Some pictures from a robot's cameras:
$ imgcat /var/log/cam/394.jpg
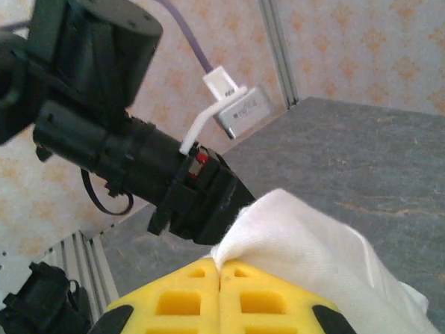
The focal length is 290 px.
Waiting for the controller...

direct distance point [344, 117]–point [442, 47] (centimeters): 23.5
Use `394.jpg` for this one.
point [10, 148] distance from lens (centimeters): 60.8
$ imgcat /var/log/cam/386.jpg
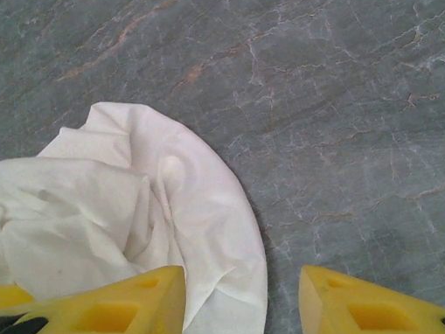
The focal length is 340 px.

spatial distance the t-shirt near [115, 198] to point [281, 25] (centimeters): 20.6
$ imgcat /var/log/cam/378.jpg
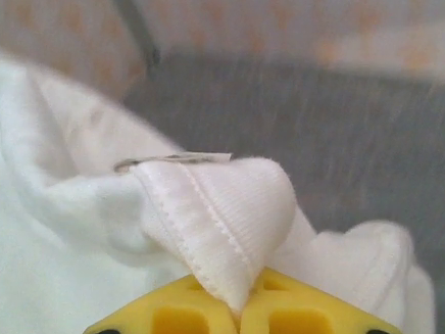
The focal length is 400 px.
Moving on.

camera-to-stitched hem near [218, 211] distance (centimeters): 7.8
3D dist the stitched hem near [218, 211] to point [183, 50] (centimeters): 78.8
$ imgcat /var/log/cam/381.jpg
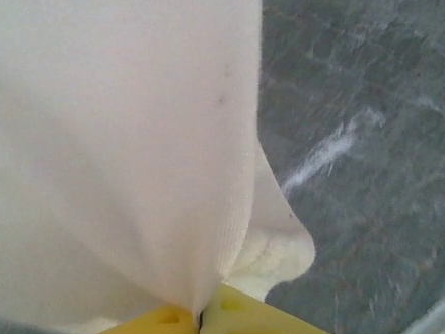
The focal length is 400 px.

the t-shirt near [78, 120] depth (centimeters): 9.6
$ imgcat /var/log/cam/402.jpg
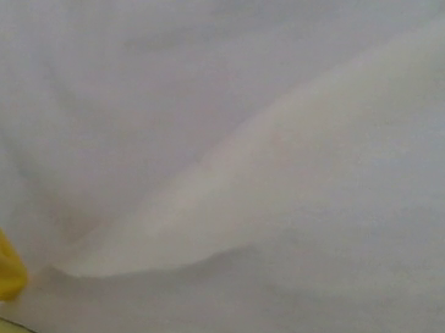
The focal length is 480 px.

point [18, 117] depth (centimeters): 23.1
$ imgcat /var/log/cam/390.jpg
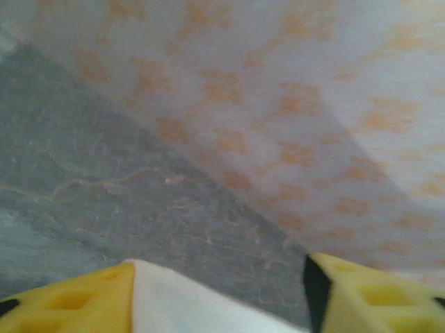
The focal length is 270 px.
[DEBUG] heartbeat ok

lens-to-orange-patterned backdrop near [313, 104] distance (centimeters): 31.1
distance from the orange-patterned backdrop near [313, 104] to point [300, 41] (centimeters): 7.6
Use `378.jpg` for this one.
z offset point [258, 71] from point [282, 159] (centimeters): 14.6
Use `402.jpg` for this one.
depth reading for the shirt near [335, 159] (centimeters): 17.1
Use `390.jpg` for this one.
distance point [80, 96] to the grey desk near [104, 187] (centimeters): 13.8
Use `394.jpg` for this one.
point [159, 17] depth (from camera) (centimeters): 68.2
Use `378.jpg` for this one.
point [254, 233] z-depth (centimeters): 7.9
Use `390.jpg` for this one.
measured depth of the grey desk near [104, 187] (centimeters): 36.7
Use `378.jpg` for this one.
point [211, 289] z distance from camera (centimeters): 7.4
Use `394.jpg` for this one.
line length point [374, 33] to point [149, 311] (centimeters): 72.1
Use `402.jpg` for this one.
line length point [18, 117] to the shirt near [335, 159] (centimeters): 15.4
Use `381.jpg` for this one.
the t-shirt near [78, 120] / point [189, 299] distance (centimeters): 5.1
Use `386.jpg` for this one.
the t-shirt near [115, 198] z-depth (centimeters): 27.0
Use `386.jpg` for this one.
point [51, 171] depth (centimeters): 26.3
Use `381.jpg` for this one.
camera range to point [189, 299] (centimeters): 8.3
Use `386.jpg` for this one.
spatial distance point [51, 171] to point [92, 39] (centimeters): 20.7
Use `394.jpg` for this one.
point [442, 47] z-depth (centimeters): 52.6
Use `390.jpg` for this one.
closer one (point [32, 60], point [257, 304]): point [32, 60]
